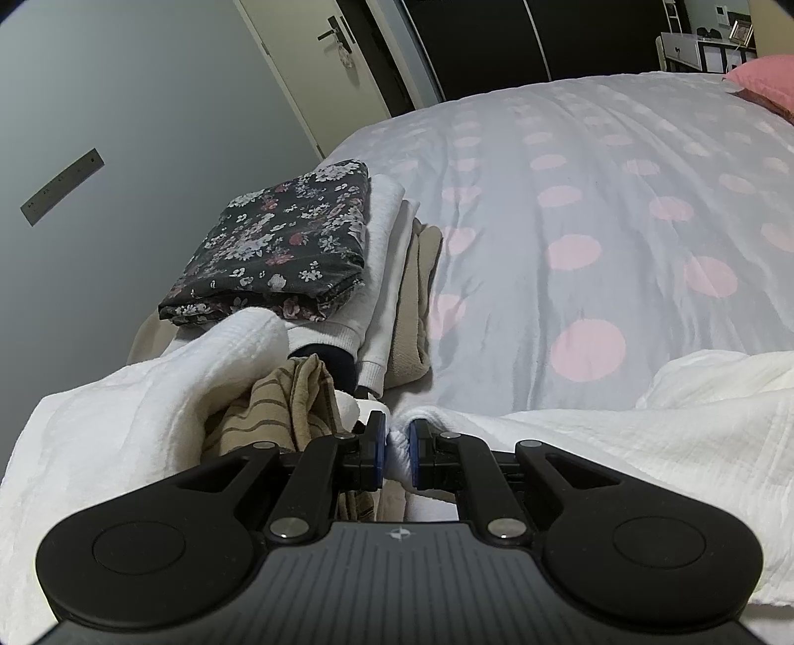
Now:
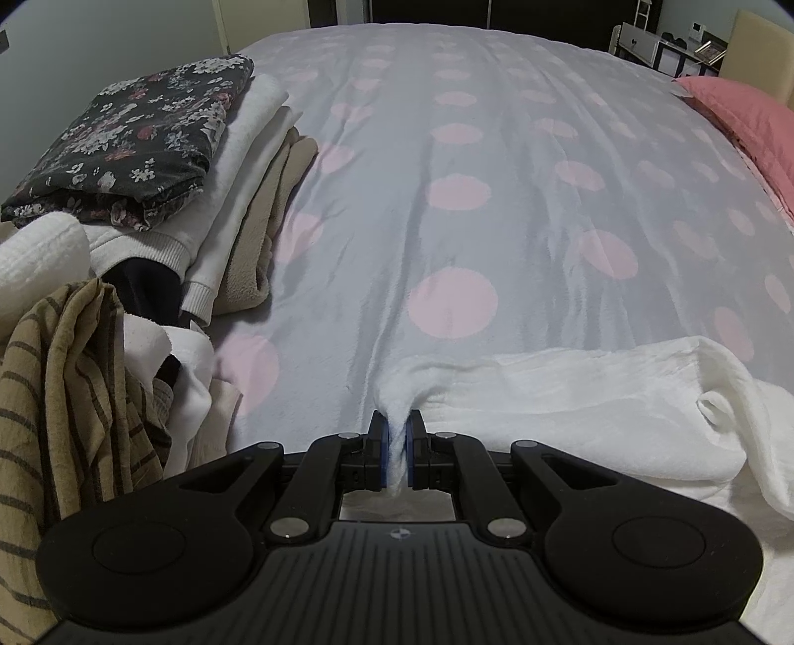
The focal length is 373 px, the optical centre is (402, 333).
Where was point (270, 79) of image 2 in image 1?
[387, 178]
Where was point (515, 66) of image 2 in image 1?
[588, 114]
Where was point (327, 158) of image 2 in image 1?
[452, 241]
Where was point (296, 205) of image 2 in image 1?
[436, 287]
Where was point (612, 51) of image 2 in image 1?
[663, 67]
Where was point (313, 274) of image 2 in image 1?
[465, 344]
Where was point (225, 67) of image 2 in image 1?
[345, 174]
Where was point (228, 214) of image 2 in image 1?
[384, 301]
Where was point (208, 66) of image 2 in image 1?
[327, 174]
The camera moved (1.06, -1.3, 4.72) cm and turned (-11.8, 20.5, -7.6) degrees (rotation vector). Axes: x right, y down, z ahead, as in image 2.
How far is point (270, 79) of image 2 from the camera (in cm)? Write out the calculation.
Match in image 1: (387, 178)
Lens distortion: too large to triangulate
Depth: about 33.4 cm
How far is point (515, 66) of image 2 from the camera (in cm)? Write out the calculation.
Match in image 1: (588, 114)
Lens distortion: too large to triangulate
Depth: about 67.2 cm
